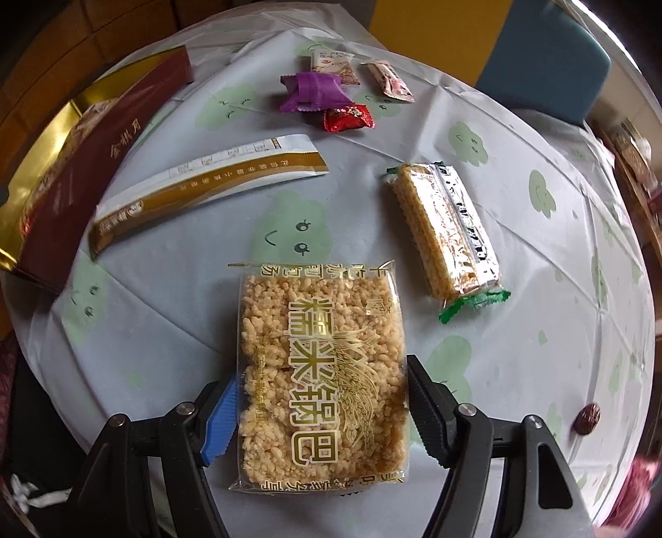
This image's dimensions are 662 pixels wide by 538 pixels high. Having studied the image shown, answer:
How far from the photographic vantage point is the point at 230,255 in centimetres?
13.3

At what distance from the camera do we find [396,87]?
0.592 ft

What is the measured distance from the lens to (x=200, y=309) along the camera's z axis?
0.406 ft

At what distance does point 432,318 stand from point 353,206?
3.16 inches

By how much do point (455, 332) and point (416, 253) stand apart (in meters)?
0.052

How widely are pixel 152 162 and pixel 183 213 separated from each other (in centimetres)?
6.4

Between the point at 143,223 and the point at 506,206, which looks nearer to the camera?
the point at 143,223

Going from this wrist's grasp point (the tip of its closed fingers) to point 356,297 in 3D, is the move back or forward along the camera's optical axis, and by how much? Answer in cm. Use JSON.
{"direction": "back", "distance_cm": 2.1}

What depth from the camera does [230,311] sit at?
125mm

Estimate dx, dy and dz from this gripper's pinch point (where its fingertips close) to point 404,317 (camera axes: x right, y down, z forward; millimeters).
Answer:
(42, -21, 2)

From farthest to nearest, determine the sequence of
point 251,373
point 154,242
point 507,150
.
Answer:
point 507,150
point 154,242
point 251,373

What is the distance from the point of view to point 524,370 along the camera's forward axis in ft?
0.415

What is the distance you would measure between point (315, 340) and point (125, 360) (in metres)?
0.115

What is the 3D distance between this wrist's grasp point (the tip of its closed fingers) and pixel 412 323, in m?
0.050

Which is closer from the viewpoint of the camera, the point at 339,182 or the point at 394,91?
the point at 339,182

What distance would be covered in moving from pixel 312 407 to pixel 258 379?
24 mm

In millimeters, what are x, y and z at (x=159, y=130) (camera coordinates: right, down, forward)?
(-136, -130, 146)

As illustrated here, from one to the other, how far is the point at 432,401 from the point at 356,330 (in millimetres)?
42

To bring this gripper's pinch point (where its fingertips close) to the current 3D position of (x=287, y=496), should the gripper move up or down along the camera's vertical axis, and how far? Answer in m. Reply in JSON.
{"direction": "down", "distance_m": 0.071}

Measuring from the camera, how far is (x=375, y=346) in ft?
0.329

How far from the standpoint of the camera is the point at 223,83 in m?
0.164

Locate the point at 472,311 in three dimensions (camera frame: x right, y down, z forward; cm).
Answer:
(8.9, 1.3, 13.5)

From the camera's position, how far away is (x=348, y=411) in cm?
8.9

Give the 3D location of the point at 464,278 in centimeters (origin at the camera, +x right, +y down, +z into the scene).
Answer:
(7.6, -0.6, 12.3)

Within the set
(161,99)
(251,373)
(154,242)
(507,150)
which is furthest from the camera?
(507,150)

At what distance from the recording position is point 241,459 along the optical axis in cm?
8.0

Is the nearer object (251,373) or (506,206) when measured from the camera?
(251,373)
